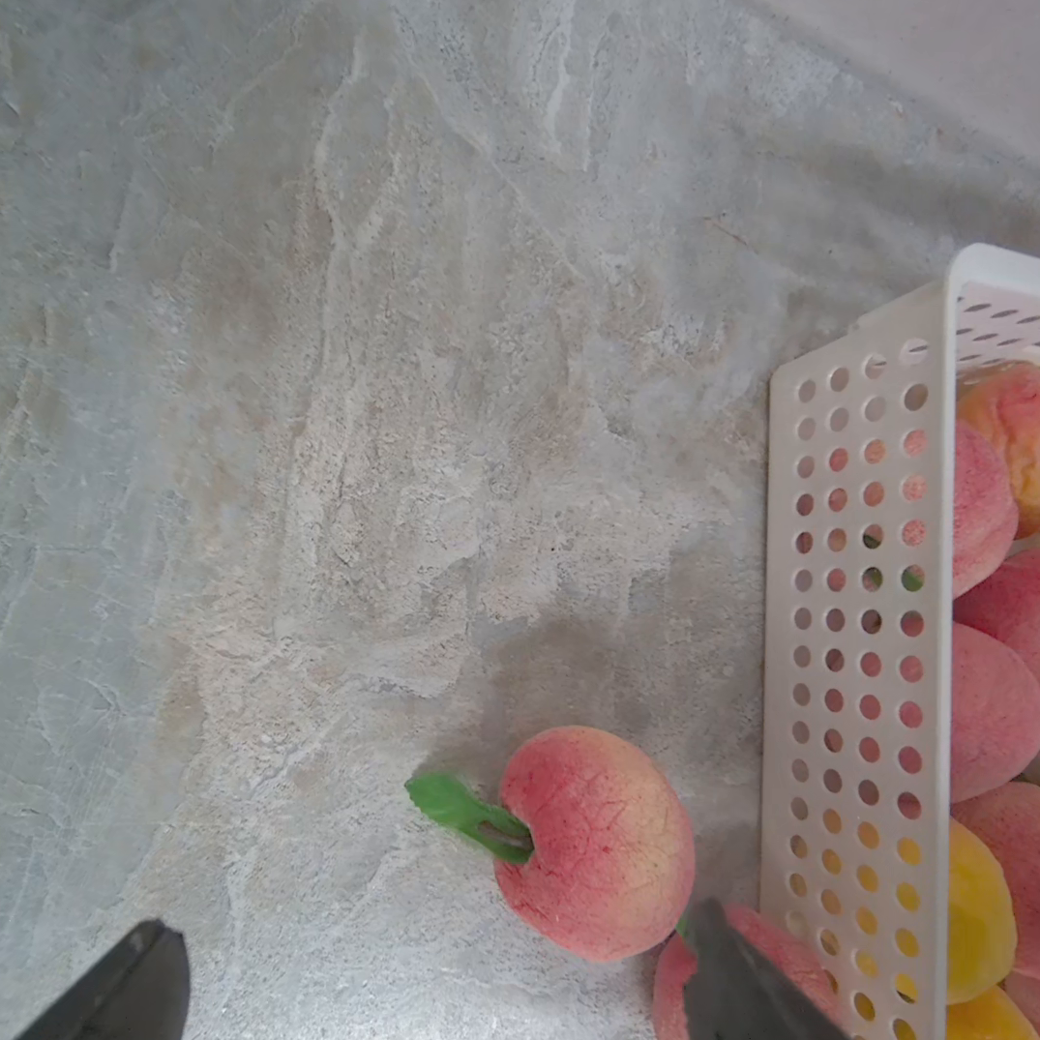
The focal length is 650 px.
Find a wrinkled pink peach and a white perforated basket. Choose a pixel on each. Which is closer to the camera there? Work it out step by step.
Wrinkled pink peach: pixel (597, 889), depth ≈ 18.7 cm
White perforated basket: pixel (862, 401), depth ≈ 24.2 cm
Compare the depths: 18.7 < 24.2
Closer to the camera: wrinkled pink peach
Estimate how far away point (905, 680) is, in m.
0.222
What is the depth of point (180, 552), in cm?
21.1
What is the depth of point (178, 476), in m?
0.211
